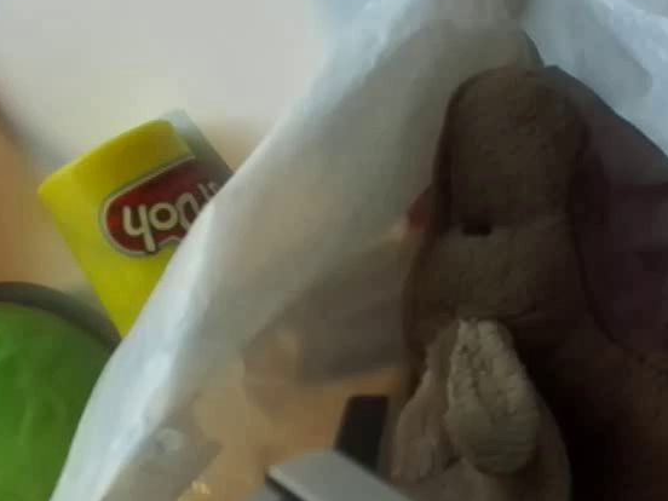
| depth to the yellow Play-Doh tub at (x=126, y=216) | 22.4 centimetres. |
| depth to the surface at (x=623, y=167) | 19.5 centimetres. |
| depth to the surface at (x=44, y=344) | 26.3 centimetres. |
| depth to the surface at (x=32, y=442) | 24.4 centimetres. |
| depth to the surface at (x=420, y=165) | 18.8 centimetres. |
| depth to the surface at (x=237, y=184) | 17.2 centimetres. |
